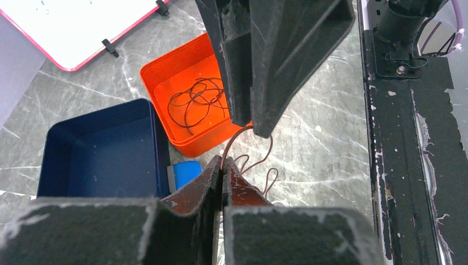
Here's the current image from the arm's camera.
From the end effector fingertips to the navy tray located at (106,158) it is 347 millimeters.
In the gripper's forward direction, the gap from the tips to the orange tray located at (169,74) measures 306 millimeters.
The left-right offset of the orange tray located at (169,74) with respect to the end effector is 123 millimeters left.
